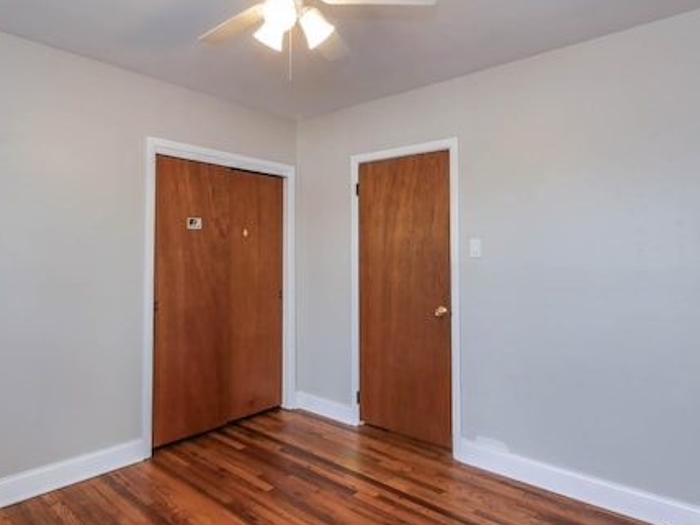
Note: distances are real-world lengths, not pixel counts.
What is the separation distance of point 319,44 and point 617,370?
2205 mm

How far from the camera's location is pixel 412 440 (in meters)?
3.23

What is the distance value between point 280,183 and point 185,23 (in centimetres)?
174

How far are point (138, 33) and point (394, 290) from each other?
2252 millimetres

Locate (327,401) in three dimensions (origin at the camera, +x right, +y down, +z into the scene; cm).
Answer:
(-19, 113, 369)

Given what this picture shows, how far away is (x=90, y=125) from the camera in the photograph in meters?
2.57

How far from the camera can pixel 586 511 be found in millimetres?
2435

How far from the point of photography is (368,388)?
3449 millimetres

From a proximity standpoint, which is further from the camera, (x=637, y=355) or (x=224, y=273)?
(x=224, y=273)

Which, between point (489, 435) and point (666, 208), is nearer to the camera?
point (666, 208)

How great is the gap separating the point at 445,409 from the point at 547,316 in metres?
0.92

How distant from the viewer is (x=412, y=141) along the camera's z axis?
10.4 feet

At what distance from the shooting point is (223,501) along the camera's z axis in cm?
238

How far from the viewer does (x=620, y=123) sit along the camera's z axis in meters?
2.44

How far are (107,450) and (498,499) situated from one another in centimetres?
228

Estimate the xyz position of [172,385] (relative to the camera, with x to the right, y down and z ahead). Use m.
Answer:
(-1.22, 0.84, 3.03)

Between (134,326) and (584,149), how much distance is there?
9.42 feet

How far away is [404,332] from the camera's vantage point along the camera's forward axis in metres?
3.26

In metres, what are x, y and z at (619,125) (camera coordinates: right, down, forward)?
(1.40, -0.72, 2.44)

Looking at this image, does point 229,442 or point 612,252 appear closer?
point 612,252

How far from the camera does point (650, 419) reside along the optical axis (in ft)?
7.81
